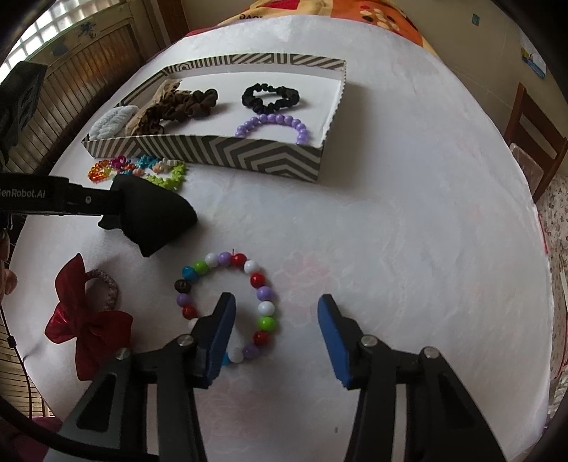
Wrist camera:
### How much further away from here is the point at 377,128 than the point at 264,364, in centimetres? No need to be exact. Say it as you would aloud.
Eight centimetres

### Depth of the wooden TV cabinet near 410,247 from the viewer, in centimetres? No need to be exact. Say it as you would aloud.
Wooden TV cabinet not visible

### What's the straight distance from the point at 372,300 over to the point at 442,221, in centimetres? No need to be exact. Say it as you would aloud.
Ten centimetres

